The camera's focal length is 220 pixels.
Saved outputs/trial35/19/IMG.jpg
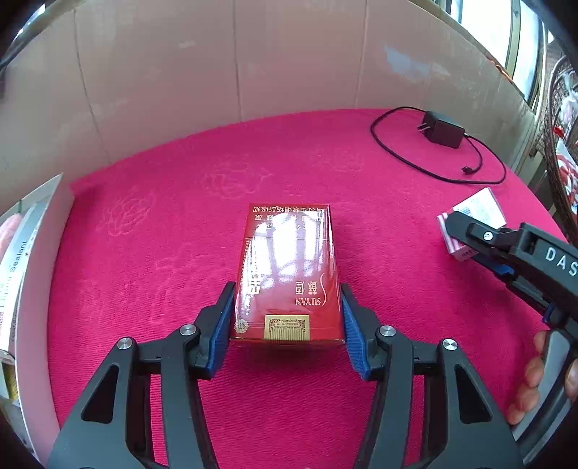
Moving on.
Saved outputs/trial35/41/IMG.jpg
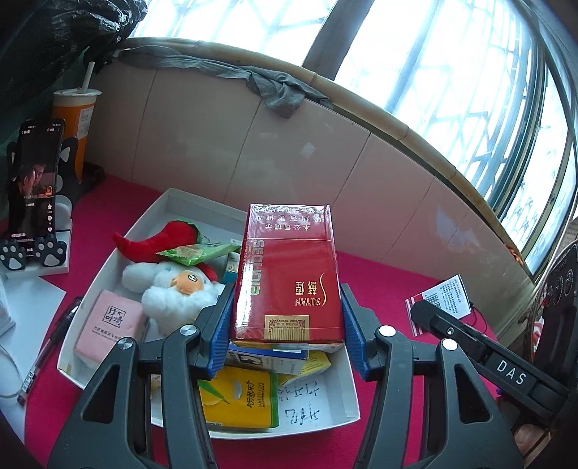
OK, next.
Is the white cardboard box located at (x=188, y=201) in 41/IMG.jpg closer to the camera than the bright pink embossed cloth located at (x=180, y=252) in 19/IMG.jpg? No
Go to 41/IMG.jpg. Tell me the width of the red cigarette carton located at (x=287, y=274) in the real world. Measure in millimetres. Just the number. 50
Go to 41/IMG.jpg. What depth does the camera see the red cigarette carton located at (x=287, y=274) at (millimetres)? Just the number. 109
